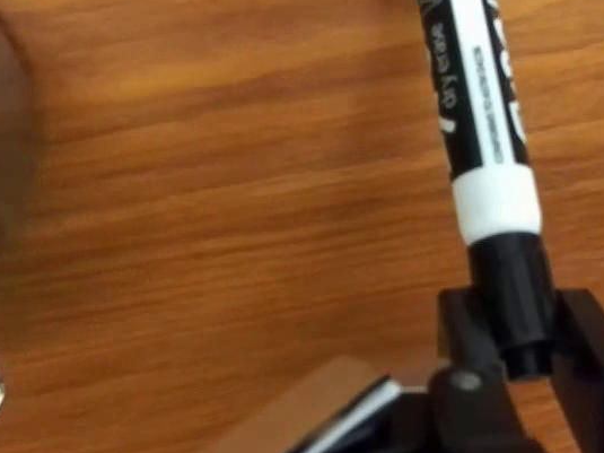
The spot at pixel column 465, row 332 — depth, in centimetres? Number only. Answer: 15.2
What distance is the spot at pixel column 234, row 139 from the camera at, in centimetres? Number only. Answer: 22.3
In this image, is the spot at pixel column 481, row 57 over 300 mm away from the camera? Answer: No.
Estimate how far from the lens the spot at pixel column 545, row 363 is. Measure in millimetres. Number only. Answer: 155
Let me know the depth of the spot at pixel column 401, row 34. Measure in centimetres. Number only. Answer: 21.6
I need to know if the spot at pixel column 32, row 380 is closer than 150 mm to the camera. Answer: No.
